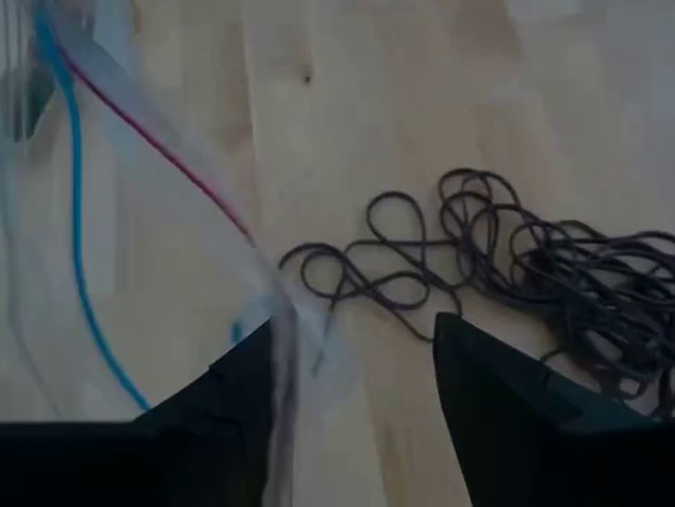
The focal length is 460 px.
From the fingertips, the distance to the blue strip seen at column 44, row 34 comes to 34.6 centimeters.
